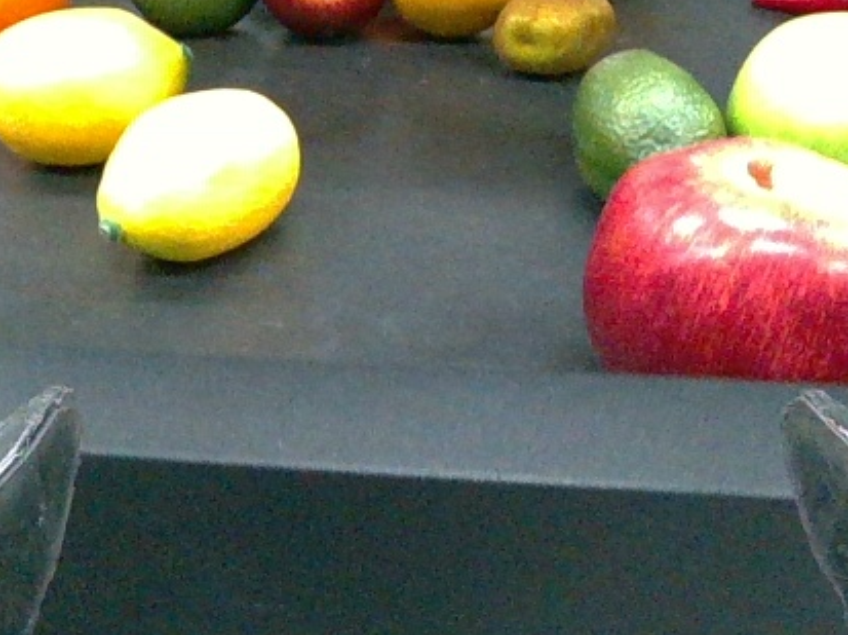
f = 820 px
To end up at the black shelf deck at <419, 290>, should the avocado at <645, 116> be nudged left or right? left
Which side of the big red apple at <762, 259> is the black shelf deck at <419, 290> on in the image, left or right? left
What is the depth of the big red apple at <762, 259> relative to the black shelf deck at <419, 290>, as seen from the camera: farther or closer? closer
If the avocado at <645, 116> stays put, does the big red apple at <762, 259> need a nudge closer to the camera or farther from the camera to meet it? farther
